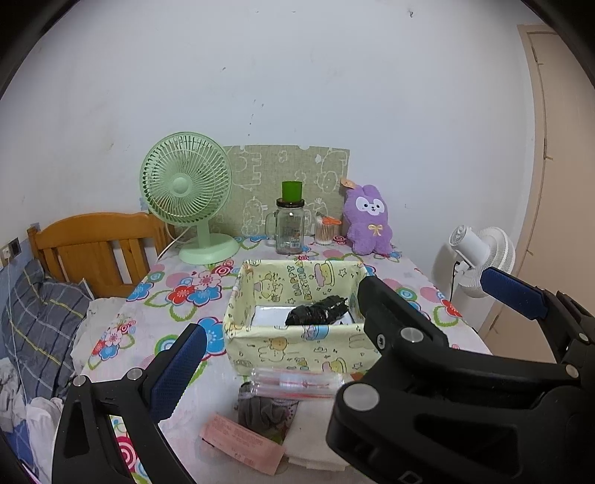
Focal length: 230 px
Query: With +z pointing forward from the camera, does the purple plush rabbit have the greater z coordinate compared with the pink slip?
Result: yes
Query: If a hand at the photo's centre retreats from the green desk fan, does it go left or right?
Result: right
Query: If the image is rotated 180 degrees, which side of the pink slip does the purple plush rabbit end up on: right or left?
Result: left
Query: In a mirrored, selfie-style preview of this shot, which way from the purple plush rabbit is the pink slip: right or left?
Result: right
